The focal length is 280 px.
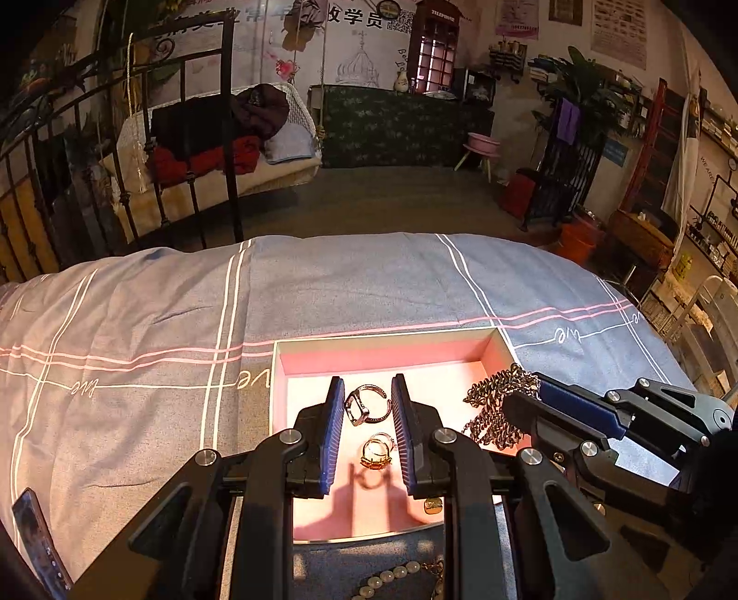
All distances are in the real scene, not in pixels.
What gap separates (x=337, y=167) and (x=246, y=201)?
90.8 cm

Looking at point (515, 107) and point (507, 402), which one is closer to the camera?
point (507, 402)

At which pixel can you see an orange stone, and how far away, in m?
(376, 455), 0.201 m

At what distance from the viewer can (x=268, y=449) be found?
7.3 centimetres

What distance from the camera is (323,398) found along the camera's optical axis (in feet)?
0.767

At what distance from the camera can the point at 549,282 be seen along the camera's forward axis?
39.1cm

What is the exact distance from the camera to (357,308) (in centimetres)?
31.7

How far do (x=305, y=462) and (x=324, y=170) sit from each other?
8.044 feet

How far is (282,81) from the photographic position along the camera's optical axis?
1721 mm

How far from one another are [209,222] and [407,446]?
1.591 meters

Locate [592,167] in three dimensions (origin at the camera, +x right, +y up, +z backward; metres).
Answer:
(1.990, 1.275, -1.673)

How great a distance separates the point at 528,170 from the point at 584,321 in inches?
77.03

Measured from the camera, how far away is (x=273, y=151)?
1.201 metres

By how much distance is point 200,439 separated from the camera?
0.647 feet

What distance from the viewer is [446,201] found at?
6.229 feet

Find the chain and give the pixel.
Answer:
[496, 411]

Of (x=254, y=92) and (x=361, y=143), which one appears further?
(x=361, y=143)

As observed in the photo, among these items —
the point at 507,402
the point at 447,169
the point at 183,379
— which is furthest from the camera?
the point at 447,169

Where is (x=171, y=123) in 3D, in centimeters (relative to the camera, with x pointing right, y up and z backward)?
(-100.5, 95.4, -93.4)
